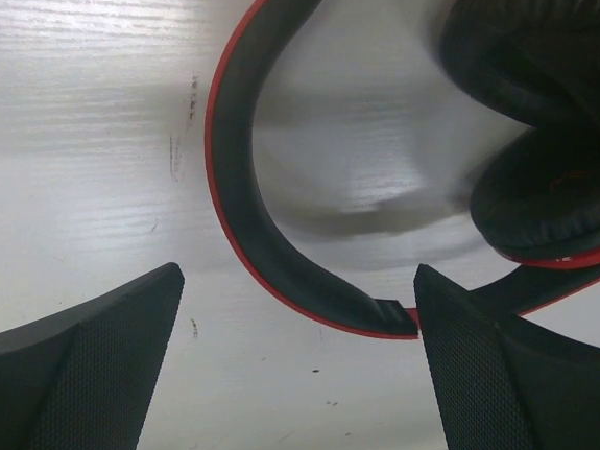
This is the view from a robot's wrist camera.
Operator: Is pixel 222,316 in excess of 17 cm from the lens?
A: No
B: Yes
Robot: B
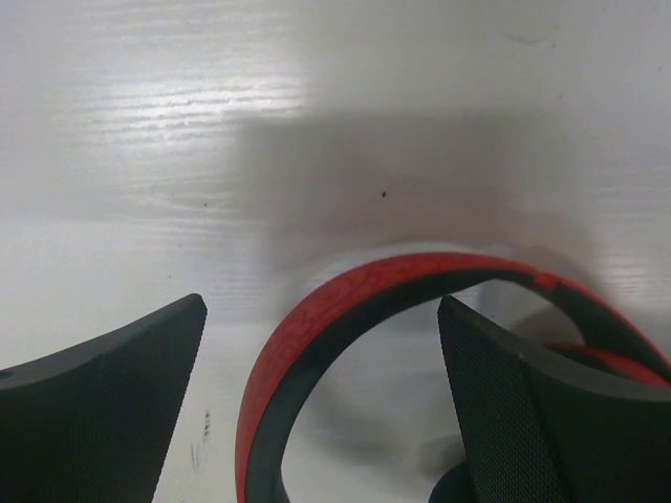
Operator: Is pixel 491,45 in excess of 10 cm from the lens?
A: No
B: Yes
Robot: B
